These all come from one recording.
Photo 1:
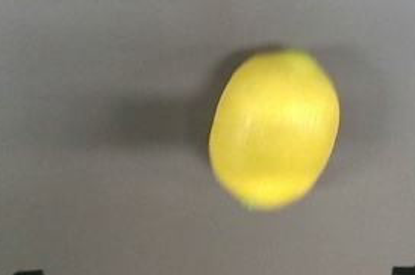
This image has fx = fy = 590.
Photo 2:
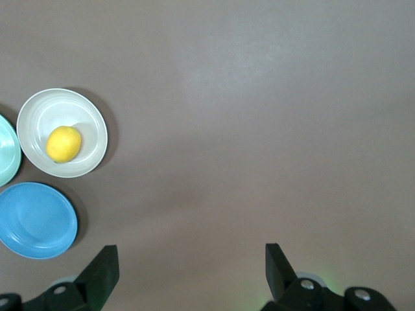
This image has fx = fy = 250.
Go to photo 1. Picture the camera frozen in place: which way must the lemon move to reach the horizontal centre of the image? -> Left.
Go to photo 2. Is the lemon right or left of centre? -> Left.
